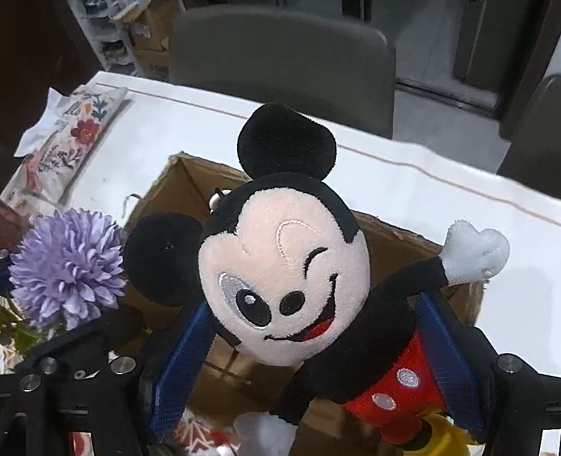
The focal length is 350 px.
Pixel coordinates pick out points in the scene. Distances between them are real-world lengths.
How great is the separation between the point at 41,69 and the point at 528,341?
2.119 m

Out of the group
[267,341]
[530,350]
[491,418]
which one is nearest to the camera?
[491,418]

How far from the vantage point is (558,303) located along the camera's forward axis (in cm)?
28.6

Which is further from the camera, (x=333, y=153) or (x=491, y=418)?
(x=333, y=153)

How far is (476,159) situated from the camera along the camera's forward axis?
1226mm

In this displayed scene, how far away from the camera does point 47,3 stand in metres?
1.205

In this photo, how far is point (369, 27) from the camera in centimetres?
36.4

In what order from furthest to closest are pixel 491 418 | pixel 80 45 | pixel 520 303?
pixel 80 45 > pixel 520 303 > pixel 491 418

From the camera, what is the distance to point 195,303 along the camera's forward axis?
110mm

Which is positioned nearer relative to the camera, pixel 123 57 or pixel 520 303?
pixel 520 303

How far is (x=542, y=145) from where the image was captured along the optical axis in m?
0.346

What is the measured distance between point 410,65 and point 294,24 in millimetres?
1355

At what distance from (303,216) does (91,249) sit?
83 millimetres

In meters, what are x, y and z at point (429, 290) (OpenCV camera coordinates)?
(0.049, 0.022, 0.108)

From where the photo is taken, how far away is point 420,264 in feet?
0.368

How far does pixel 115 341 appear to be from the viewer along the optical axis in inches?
5.02

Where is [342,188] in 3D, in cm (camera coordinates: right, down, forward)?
(7.1, -4.5, 39.8)

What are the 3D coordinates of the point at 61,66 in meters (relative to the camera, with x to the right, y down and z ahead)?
(-1.239, -0.845, 1.506)

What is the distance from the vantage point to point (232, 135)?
465mm

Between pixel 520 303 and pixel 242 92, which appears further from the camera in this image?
pixel 242 92

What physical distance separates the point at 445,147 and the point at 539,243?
1.081 m

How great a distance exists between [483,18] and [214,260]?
1.496m
